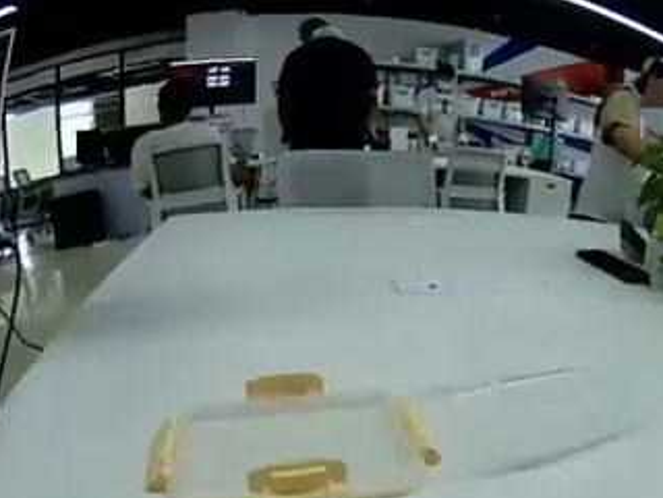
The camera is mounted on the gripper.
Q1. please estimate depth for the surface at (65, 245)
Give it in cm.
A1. The camera is 409.5 centimetres from the surface at (65, 245).

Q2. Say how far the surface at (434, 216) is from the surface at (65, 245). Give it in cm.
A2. Around 430.8 centimetres.

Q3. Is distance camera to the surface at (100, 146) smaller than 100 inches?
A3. Nope

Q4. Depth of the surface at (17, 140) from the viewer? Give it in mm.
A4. It's 4488 millimetres away.

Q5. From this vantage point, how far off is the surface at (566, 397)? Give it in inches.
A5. Somewhere near 13.5 inches.

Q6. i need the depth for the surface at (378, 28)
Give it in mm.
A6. 5318 millimetres from the camera.

